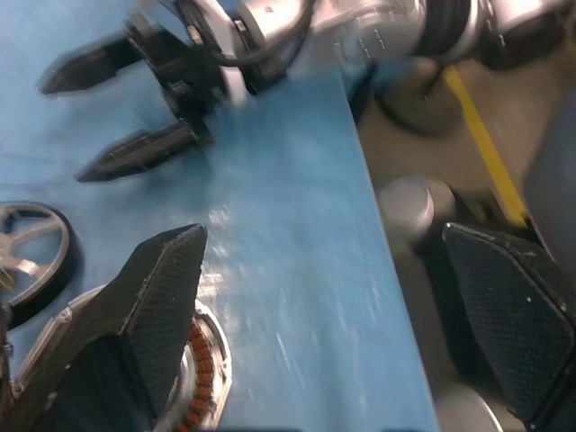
### How far do you reckon the spot at x=309, y=141 is from the spot at x=427, y=47?
a. 55.7 centimeters b. 33.2 centimeters c. 19.9 centimeters d. 11.9 centimeters
d

### Less than 10 centimeters from the camera: is that where the spot at x=508, y=387 is?
a. No b. Yes
b

### I want the depth gap: how far behind the spot at x=87, y=56 is the spot at x=427, y=47?
a. 2.9 centimeters b. 5.0 centimeters c. 14.5 centimeters d. 8.5 centimeters
b

